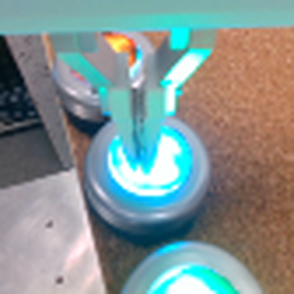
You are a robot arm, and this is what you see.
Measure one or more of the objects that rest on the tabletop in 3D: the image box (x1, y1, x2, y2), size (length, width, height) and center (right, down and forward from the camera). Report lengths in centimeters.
1. round silver push light: [84, 119, 210, 234], [6.4, 5.6, 4.6], [0.0, 2.0, 20.1] cm

